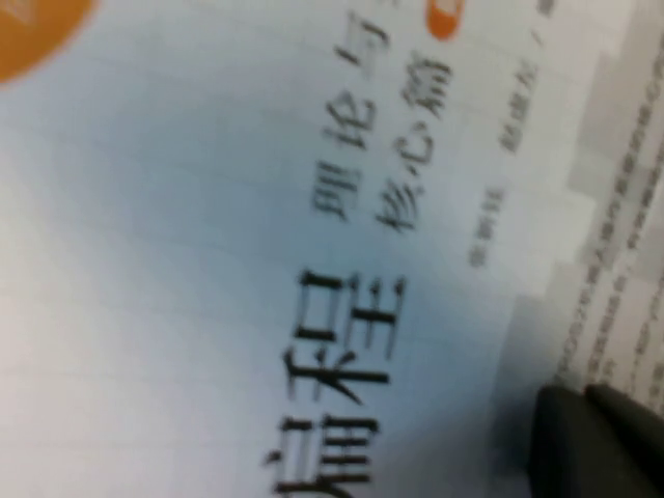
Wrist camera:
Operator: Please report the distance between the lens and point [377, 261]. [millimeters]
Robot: Close to 97 mm.
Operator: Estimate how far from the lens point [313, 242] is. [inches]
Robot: Close to 4 in.
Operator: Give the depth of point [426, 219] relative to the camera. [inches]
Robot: Roughly 4 in.
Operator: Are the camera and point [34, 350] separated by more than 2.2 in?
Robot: Yes
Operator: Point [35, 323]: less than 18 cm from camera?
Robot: Yes
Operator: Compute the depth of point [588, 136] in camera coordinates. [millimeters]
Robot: Looks like 109 mm.
